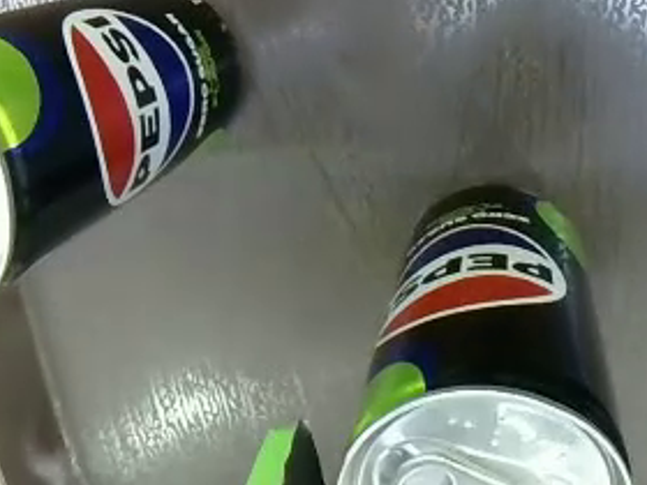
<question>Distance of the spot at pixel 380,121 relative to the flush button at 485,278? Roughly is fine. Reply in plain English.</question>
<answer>I can't tell, because I don't see any flush button.</answer>
